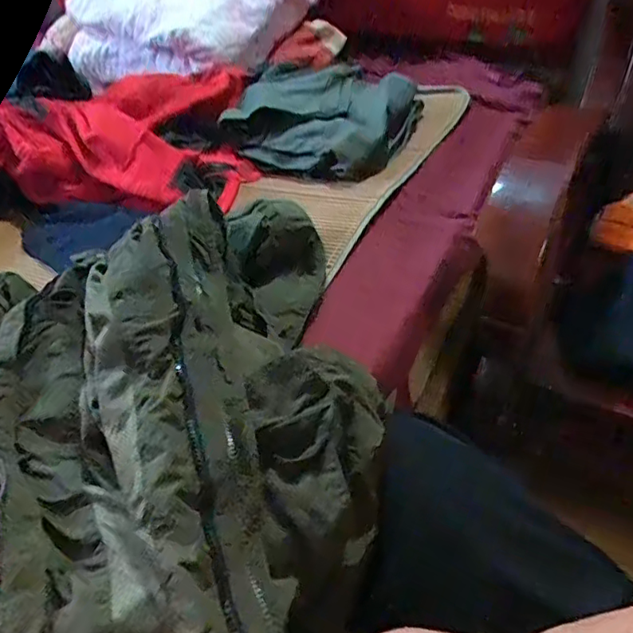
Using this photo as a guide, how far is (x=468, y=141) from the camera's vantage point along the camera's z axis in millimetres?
1052

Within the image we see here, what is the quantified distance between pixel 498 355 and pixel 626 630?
0.358m

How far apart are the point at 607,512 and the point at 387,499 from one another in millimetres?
412

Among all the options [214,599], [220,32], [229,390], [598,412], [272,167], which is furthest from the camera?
[220,32]

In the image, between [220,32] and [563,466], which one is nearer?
[563,466]

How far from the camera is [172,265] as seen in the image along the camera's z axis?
472 mm

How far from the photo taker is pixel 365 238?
28.30 inches

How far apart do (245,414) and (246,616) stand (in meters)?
0.134

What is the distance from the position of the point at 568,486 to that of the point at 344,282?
379 mm

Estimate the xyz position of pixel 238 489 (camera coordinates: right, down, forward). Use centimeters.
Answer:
(-5.3, 11.8, 37.5)

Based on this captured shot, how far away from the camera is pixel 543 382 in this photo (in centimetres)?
64.2

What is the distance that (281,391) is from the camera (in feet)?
1.371

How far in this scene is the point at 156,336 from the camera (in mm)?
421

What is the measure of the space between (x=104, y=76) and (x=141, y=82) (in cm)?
28.3

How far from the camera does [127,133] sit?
0.761m

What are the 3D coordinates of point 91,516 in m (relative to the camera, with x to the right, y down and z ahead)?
(-0.155, 0.137, 0.380)

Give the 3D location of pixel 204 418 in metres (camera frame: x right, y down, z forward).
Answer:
(-0.079, 0.073, 0.392)

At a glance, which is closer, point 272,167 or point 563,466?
point 563,466

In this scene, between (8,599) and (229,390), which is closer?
(8,599)

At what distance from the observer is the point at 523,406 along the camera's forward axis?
0.657 m

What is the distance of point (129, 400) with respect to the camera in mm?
396

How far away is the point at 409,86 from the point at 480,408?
528mm

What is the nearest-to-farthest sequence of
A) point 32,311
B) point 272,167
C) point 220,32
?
point 32,311, point 272,167, point 220,32
